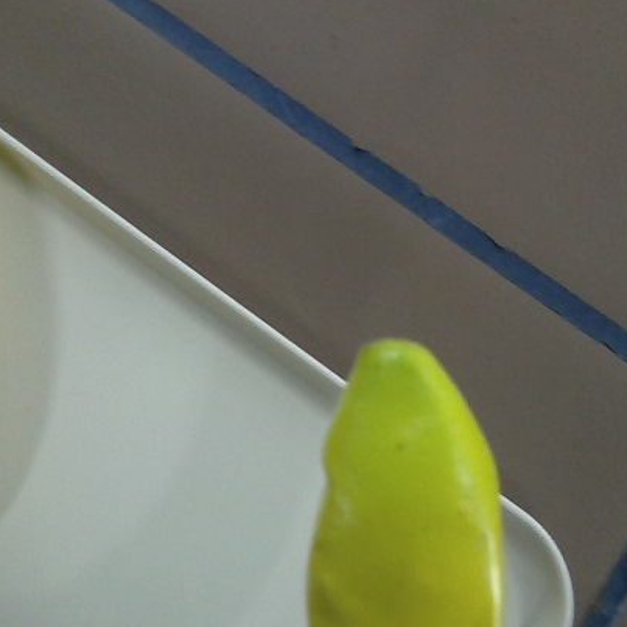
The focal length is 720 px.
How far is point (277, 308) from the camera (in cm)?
26.2
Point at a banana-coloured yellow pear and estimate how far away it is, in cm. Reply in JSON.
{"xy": [405, 581], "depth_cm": 14.2}
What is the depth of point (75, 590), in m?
0.249
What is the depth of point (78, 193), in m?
0.260
